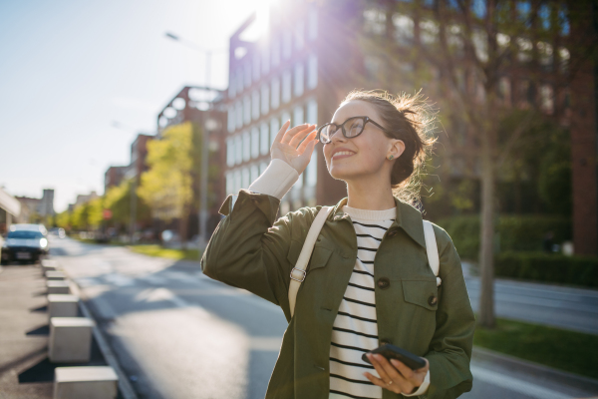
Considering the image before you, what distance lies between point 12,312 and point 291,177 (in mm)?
8589

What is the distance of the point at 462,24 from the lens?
8.20 m

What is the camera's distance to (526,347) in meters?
6.83

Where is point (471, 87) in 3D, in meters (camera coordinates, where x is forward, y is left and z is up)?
(8.89, -3.29, 2.13)

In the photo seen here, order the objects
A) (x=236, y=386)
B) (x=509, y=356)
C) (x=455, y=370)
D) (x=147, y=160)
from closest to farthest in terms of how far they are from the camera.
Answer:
1. (x=455, y=370)
2. (x=236, y=386)
3. (x=509, y=356)
4. (x=147, y=160)

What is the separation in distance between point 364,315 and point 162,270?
19.0 meters

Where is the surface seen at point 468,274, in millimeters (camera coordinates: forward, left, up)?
(19703, -7155, -3168)

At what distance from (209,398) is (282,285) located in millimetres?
3447

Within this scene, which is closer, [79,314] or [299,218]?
[299,218]

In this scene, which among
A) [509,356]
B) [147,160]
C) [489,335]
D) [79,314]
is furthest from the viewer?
[147,160]

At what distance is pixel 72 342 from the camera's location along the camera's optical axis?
5637mm

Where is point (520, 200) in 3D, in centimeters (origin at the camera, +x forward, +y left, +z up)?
(3506, -1661, -11)

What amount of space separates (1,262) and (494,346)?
20.1 meters

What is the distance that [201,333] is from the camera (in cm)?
772

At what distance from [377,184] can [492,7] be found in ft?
24.5

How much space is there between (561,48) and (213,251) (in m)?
8.64

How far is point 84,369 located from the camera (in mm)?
4262

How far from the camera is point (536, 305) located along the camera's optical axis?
38.9 ft

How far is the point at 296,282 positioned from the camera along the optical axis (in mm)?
1725

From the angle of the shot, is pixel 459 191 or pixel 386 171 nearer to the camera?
pixel 386 171

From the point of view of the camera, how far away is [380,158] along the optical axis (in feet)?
6.16

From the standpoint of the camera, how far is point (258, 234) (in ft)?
5.68

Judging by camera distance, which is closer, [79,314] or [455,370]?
[455,370]
